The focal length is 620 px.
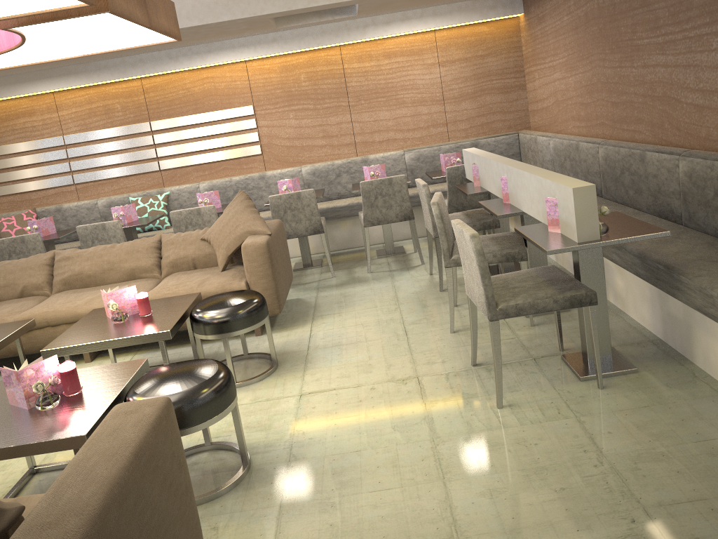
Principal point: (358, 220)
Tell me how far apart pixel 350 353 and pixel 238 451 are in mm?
1027

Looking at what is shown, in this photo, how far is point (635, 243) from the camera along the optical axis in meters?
3.10

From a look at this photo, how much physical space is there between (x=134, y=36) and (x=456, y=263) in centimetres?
216

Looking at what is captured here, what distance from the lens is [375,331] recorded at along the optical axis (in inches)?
148

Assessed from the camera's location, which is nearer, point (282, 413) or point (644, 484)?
point (644, 484)

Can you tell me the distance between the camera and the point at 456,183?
16.5 feet

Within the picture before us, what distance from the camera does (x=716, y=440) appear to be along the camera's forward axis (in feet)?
7.18

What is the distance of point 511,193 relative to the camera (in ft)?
11.7

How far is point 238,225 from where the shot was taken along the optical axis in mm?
4171

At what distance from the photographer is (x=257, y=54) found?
6.06 m

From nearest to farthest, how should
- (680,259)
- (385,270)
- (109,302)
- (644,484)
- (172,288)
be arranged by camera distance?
(644,484) → (680,259) → (109,302) → (172,288) → (385,270)

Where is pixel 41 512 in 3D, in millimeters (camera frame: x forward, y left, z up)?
(1287, 660, -606)

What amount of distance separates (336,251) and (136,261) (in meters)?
2.18

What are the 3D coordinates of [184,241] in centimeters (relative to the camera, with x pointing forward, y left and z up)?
(440, 124, -15)

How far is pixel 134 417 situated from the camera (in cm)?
166

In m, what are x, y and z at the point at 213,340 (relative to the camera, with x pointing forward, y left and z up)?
(4.08, 0.96, -0.79)

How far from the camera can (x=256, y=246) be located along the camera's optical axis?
3.89 metres

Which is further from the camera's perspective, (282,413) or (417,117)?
(417,117)

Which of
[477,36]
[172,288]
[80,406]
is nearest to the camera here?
[80,406]

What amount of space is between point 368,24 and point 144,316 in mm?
3805

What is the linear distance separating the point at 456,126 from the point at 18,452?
5.13m

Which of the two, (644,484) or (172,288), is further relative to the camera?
(172,288)

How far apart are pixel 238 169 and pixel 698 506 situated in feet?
17.4
